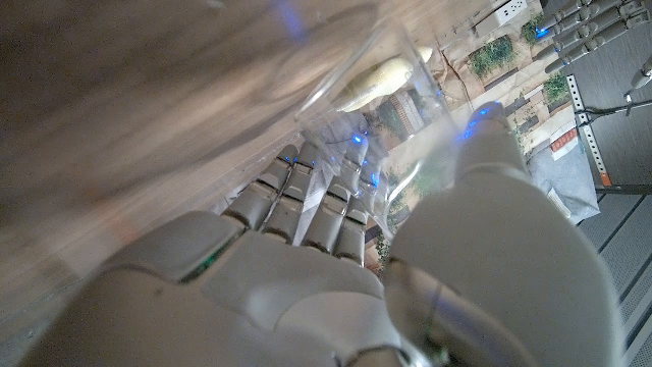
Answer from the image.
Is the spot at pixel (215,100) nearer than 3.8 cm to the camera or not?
No
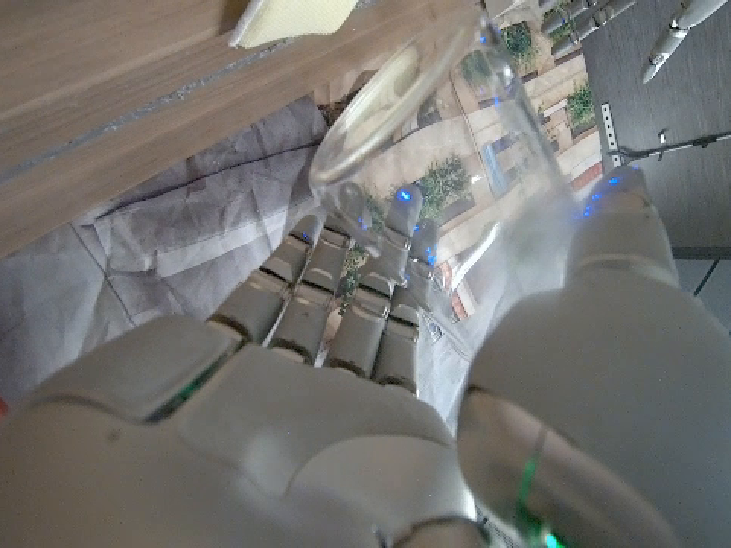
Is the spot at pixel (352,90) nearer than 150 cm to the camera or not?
Yes
